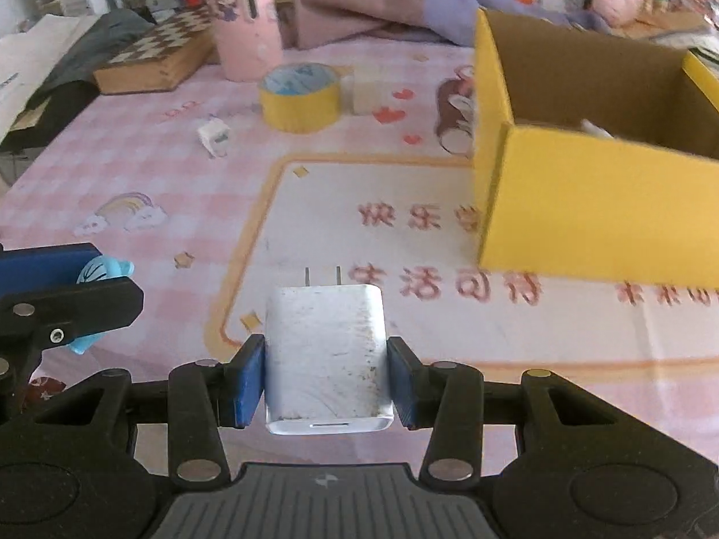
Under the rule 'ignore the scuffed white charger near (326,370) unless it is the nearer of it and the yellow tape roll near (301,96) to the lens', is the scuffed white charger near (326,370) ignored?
no
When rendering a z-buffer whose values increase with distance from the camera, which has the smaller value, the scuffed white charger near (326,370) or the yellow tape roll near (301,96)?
the scuffed white charger
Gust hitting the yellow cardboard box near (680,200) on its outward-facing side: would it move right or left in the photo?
left
